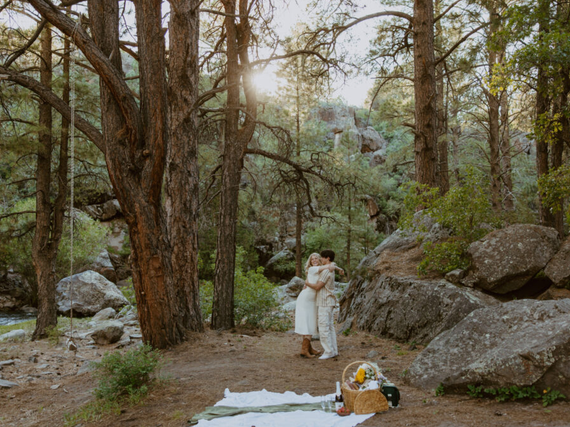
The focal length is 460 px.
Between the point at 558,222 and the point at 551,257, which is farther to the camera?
the point at 558,222

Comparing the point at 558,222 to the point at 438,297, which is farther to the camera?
the point at 558,222

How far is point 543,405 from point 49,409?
16.8 ft

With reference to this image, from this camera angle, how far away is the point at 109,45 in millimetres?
6609

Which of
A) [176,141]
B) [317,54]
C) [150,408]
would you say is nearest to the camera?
[150,408]

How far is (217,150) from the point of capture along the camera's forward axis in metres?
12.4

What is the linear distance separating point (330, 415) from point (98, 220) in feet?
83.3

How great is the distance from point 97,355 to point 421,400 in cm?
664

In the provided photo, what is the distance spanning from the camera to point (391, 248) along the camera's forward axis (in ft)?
35.4

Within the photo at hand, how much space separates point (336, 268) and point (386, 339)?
180 cm

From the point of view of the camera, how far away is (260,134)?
35.2 ft

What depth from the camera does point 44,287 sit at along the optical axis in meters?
10.9

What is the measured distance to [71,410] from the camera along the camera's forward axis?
5032mm

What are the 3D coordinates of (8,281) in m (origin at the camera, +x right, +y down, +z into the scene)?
(-15.43, 3.80, 25.32)

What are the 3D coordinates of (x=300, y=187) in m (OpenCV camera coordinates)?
(0.36, -0.63, 11.04)

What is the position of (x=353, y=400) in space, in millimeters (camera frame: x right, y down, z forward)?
(640, 1739, 4292)

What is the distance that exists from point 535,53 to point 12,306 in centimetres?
2345

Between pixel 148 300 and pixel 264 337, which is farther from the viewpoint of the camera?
pixel 264 337

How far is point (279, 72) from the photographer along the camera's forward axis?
39.9ft

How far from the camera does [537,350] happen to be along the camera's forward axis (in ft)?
13.5

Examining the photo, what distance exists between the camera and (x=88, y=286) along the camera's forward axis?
17517mm

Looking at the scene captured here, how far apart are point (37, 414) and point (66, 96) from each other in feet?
28.0

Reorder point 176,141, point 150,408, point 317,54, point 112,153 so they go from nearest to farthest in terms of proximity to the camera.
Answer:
point 150,408 → point 112,153 → point 176,141 → point 317,54
